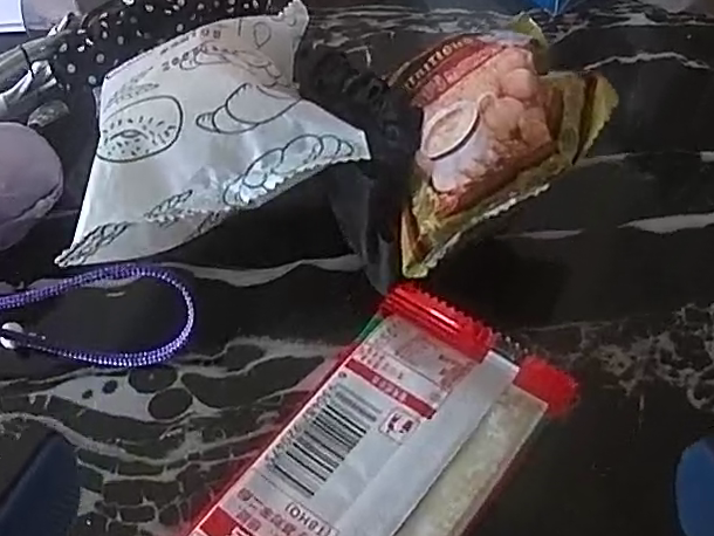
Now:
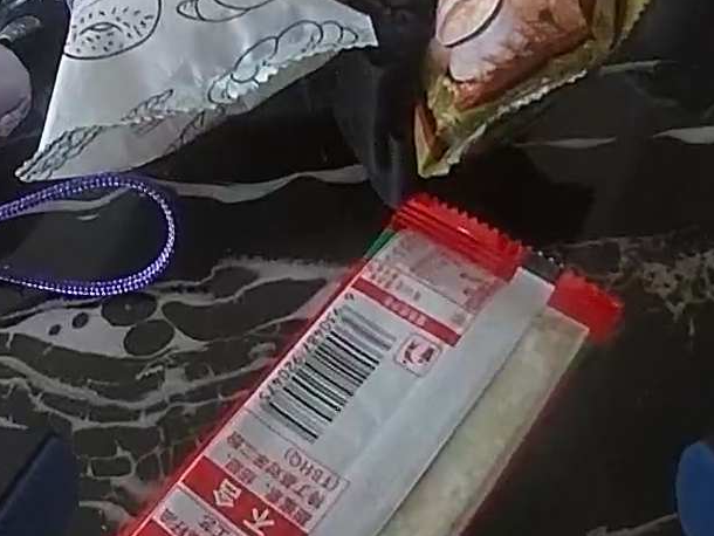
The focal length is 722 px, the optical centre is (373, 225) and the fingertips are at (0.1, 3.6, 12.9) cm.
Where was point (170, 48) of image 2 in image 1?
[190, 155]
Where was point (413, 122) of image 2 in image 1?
[400, 226]
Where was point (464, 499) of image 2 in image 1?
out of view
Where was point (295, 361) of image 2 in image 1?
[296, 429]
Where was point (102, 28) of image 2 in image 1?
[130, 135]
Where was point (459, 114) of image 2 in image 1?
[438, 221]
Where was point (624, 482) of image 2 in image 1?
[575, 535]
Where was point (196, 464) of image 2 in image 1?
[211, 513]
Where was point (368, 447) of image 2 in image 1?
[356, 502]
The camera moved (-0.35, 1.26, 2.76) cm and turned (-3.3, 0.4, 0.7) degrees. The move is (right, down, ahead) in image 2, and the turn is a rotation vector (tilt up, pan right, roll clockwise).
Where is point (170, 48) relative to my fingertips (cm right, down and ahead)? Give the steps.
In image 1: (190, 155)
Lens distortion: too large to triangulate
Depth ≈ 16.2 cm
Right of the camera ≈ -4.8 cm
Down from the camera ≈ -4.2 cm
From the fingertips = (right, down, depth) - fingertips = (-4.8, -4.2, 16.2) - (0.1, 3.6, 12.9) = (-4.9, -7.8, 3.3) cm
Between the fingers? no
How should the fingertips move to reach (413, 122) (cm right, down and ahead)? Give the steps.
In image 1: (400, 226)
Lens distortion: small
Without the rotation = (400, 226) rotated by (3.3, -0.4, -0.7) degrees = (395, 184)
Disparity in y = 184 - 122 = 62 px
Pixels from centre = 184 - 225 = -41 px
Depth = (focal length · move down - pixels from centre · move ahead) / disparity = (722 · 1.26 - (-41) · 2.76) / 62 = (909.72 - (-113.16)) / 62 = 1022.88 / 62 = 16.5 cm
Right of the camera = (x - centre x) · depth / focal length = (413 - 373) · 16.5 / 722 = 0.9 cm
Down from the camera = (y - centre y) · depth / focal length = (122 - 225) · 16.5 / 722 = -2.4 cm
From the fingertips = (right, down, depth) - fingertips = (0.9, -2.4, 16.5) - (0.1, 3.6, 12.9) = (0.8, -6.0, 3.6) cm
Between the fingers? no
